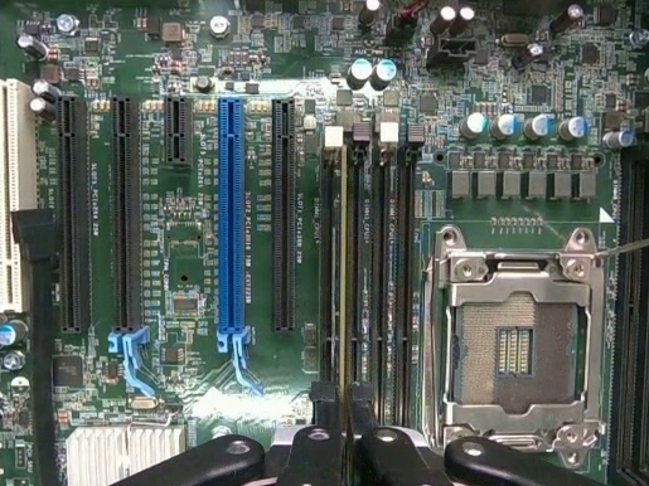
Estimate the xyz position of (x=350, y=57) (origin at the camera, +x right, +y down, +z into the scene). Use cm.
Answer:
(1.1, -7.4, 19.8)

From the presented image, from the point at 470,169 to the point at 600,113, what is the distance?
0.197ft

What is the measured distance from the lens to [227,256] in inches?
7.52

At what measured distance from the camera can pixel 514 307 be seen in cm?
20.6

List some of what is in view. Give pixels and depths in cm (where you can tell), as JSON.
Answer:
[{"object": "ram", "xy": [343, 271]}, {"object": "motherboard", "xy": [198, 220], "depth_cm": 19.7}, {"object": "empty socket", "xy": [516, 353], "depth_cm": 20.7}]

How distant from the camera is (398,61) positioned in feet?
0.654

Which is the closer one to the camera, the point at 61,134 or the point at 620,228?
the point at 61,134

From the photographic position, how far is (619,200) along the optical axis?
0.687 ft

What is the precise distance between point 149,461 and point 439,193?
0.517 ft

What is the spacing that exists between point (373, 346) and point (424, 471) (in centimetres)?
10.8

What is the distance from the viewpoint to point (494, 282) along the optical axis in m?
0.202

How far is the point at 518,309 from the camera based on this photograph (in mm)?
206

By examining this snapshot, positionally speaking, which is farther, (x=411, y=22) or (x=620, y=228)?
(x=620, y=228)

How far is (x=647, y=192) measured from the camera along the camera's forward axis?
20.8 cm

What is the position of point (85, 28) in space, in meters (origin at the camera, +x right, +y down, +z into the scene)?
(-0.094, -0.084, 0.190)

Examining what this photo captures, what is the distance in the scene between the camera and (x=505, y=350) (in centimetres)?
20.7

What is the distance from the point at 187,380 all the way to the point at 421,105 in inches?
5.78
